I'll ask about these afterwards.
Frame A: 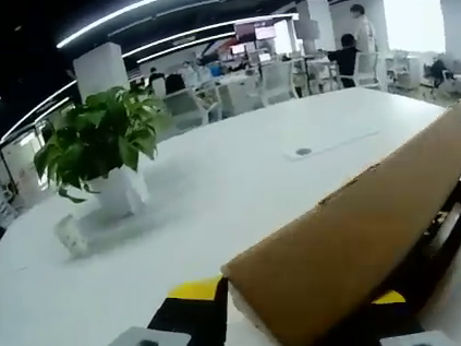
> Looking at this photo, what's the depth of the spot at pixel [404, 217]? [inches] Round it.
Approx. 3 in.
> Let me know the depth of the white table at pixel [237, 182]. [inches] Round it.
Approx. 21 in.
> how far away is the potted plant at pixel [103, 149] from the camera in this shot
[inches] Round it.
Approx. 17 in.
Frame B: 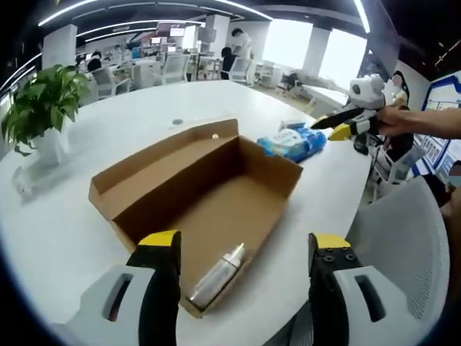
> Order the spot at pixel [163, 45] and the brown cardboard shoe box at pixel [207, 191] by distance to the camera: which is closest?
The brown cardboard shoe box at pixel [207, 191].
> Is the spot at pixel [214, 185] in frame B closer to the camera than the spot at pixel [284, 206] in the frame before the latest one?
Yes.
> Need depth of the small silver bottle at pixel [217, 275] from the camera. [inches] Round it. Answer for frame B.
Approx. 7 in.
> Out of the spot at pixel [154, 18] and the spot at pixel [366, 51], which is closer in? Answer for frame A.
The spot at pixel [366, 51].
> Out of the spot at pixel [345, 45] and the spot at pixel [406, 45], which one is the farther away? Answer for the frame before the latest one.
The spot at pixel [406, 45].
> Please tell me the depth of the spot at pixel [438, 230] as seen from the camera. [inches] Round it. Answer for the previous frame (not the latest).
Approx. 7 in.
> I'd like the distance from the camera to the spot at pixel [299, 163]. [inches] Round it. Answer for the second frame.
Approx. 18 in.
